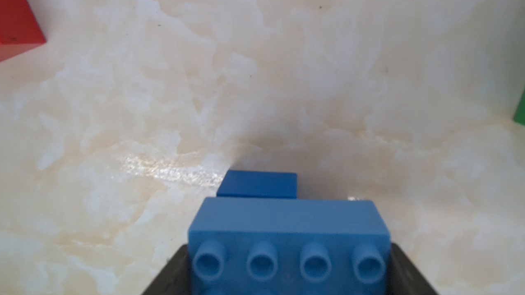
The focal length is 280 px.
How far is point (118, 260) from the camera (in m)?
0.137
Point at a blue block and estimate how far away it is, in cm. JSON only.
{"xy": [289, 261], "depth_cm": 8.1}
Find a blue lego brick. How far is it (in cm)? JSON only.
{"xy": [243, 184], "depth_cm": 11.2}
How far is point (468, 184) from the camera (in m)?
0.123
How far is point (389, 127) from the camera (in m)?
0.119
